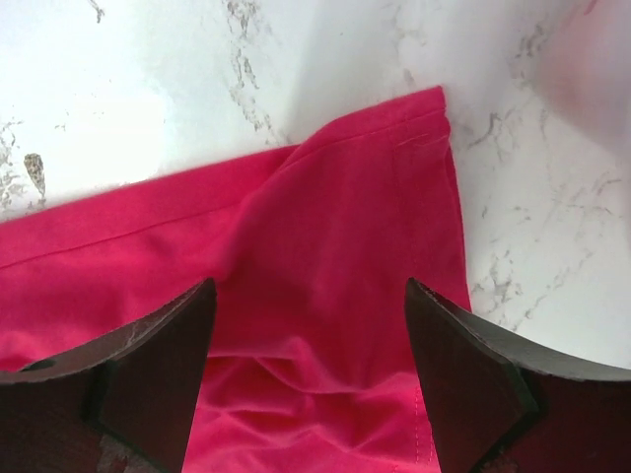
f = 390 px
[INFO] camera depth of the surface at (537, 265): 15.8 cm
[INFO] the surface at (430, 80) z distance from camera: 13.3 cm
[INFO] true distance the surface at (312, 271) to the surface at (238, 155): 5.3 cm
